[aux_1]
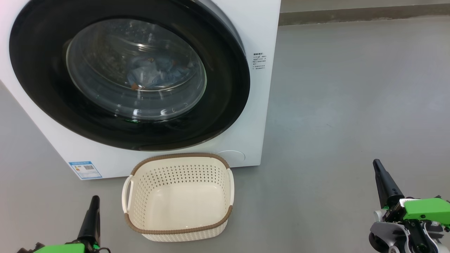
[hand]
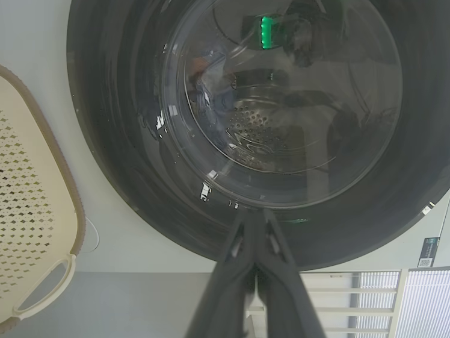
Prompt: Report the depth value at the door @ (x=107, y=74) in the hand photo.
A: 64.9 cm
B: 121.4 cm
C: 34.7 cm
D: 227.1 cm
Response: C: 34.7 cm

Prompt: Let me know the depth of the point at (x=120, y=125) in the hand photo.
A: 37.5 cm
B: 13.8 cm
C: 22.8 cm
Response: A: 37.5 cm

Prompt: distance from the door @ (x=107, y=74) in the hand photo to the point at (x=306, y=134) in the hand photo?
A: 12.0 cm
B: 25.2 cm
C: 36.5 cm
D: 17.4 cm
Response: B: 25.2 cm

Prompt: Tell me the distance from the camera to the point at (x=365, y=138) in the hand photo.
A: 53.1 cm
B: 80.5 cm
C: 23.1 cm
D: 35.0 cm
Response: D: 35.0 cm

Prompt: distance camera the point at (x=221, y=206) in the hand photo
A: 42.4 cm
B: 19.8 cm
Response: A: 42.4 cm

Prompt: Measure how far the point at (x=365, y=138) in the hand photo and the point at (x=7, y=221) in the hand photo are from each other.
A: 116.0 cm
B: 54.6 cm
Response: B: 54.6 cm

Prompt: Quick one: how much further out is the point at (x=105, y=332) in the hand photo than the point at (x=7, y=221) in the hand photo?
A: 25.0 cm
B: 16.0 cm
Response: A: 25.0 cm

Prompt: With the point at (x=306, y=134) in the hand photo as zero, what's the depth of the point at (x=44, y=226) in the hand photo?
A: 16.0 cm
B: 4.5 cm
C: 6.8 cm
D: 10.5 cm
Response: D: 10.5 cm

